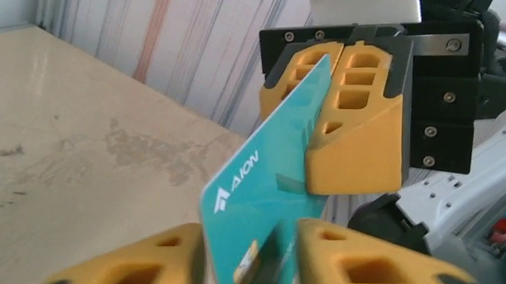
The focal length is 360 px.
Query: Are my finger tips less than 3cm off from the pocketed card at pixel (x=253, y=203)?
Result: Yes
